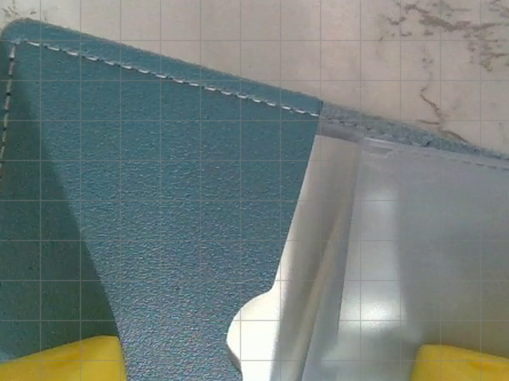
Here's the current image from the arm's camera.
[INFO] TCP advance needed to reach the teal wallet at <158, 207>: 0.6 cm.
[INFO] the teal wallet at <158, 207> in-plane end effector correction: Left: 2.2 cm and up: 3.3 cm.
